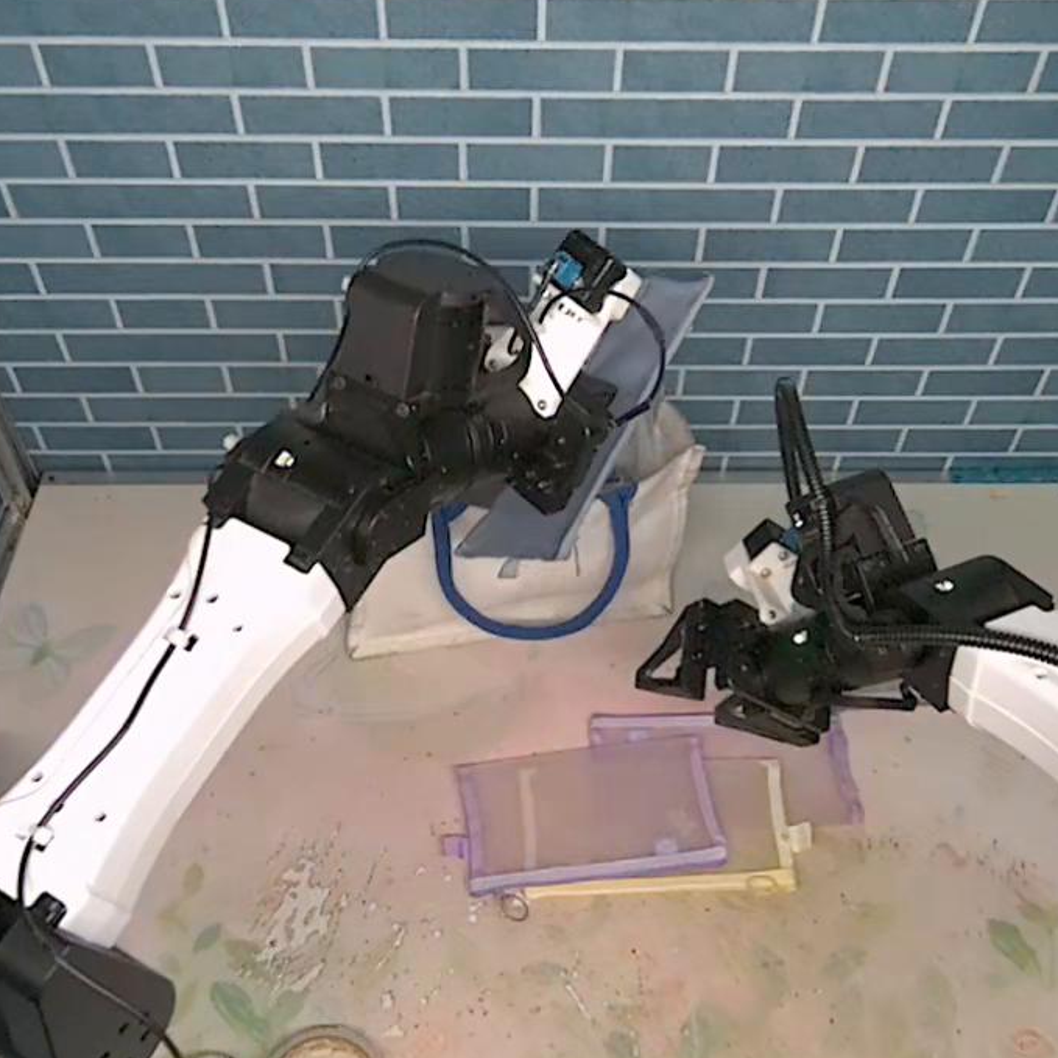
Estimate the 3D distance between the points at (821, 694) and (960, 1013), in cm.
32.8
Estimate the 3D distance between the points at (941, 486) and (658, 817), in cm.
55.8
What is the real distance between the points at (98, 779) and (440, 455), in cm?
22.7
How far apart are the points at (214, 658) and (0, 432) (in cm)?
84.4
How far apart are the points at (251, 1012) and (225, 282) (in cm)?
64.6
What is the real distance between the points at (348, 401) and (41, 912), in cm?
26.0
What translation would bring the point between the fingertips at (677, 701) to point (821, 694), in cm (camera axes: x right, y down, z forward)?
7.8, -1.7, -11.1
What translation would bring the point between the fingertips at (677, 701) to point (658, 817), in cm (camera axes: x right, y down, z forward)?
0.0, 11.0, 12.1
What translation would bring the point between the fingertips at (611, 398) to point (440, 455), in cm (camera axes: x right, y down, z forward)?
-9.8, 5.2, -14.4
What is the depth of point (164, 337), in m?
1.120
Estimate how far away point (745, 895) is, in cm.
93.4
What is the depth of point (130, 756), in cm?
46.7
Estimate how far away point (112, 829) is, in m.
0.455
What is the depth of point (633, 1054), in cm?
85.6
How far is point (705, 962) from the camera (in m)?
0.905
